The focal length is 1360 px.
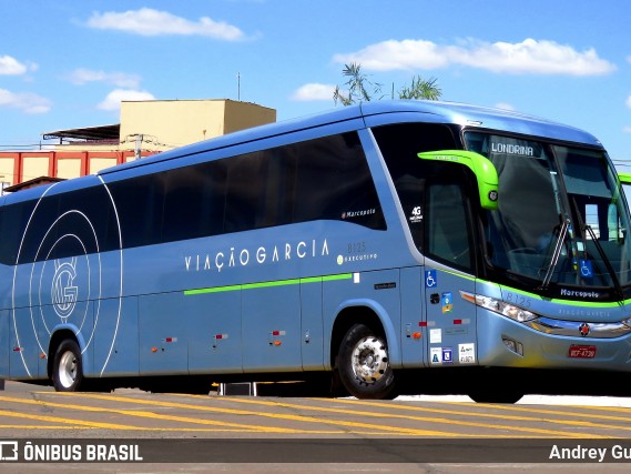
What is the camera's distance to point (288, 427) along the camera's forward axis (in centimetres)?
1185

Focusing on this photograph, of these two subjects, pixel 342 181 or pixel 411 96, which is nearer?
pixel 342 181

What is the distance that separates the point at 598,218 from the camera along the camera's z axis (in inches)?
673

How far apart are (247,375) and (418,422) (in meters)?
7.65

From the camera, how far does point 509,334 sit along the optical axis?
16.0 metres

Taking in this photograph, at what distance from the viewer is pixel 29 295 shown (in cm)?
2524

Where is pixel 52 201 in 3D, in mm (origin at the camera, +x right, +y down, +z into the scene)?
(-4851, -655, 25145)

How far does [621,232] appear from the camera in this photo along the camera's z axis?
1730 cm

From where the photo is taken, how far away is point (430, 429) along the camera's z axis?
1204 centimetres

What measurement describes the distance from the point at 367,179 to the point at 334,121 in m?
1.28

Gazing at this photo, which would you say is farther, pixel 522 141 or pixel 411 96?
pixel 411 96

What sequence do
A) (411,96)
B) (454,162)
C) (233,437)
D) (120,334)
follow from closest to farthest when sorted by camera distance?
(233,437)
(454,162)
(120,334)
(411,96)

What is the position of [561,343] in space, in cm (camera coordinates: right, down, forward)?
(296, 128, 1630)

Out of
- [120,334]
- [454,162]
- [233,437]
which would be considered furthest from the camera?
[120,334]

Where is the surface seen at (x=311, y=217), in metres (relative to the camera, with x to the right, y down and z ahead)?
(-0.06, -0.27, 18.31)

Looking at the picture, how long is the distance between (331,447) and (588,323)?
710 cm

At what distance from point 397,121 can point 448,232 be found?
172 centimetres

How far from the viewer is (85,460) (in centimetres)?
931

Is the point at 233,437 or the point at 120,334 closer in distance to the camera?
the point at 233,437

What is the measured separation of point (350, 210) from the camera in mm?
17574

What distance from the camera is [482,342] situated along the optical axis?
1598cm

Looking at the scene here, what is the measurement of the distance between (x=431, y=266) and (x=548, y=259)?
4.60 feet

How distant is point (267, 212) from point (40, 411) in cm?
683
